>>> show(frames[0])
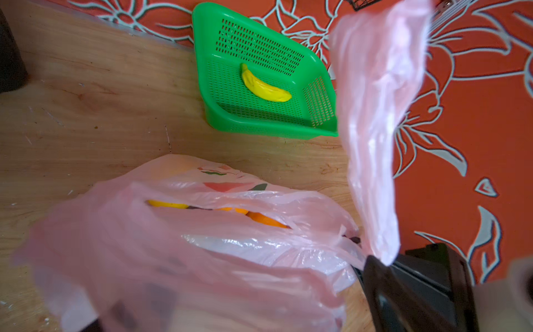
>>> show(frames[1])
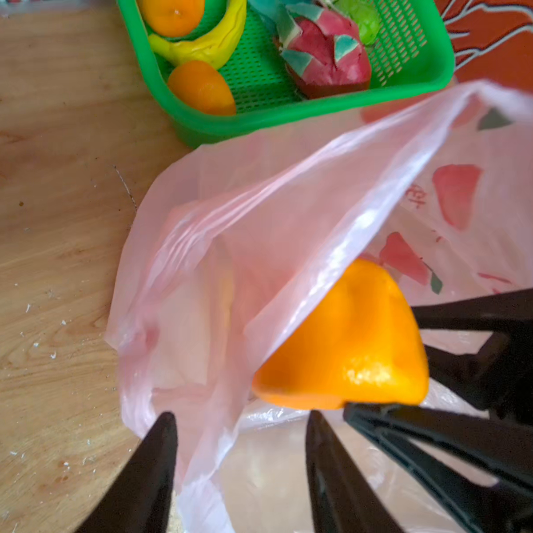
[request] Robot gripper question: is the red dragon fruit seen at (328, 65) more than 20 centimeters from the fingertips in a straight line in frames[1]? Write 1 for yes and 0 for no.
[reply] 1
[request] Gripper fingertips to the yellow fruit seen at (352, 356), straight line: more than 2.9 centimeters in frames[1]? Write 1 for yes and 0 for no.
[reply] 1
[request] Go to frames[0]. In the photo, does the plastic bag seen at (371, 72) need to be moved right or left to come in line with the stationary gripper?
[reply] Left
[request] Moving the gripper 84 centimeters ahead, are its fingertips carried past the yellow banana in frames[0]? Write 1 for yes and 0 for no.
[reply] 1
